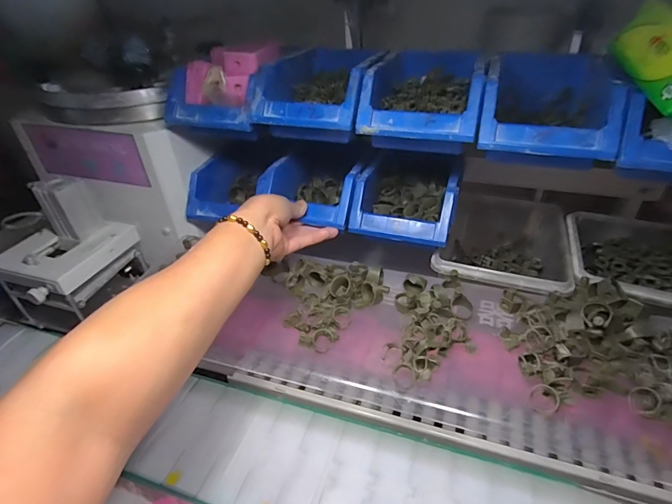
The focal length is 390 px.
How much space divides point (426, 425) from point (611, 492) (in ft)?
0.58

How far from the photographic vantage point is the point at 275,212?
41.3cm

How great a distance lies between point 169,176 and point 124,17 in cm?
26.8

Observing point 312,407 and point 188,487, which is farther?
point 312,407

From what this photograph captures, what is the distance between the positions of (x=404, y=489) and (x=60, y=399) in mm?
302

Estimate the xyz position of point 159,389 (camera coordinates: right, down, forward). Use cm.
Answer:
(-11.1, 8.6, 25.3)

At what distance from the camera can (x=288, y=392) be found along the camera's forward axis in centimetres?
47.2

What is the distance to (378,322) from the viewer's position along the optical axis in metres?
0.51

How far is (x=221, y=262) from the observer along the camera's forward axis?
0.33 meters

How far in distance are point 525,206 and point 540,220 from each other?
0.03m

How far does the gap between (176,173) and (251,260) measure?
0.28 metres

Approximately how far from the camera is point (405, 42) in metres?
0.73

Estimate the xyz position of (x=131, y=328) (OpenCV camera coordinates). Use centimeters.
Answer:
(-13.0, 4.8, 25.7)

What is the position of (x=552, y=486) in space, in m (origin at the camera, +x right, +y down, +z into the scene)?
(0.205, 0.221, 0.365)

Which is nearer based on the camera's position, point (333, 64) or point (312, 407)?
point (312, 407)

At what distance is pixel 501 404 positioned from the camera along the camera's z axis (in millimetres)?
435

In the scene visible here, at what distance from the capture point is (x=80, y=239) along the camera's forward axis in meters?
0.55

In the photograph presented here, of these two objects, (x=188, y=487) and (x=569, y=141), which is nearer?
(x=569, y=141)

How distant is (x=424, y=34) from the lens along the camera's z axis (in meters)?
0.72

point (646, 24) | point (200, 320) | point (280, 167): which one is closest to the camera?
point (200, 320)

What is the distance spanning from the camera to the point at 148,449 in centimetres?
42.0

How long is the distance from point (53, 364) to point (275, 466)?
0.25 m

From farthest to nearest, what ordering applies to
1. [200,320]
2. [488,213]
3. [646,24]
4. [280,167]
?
[488,213] > [280,167] > [646,24] > [200,320]
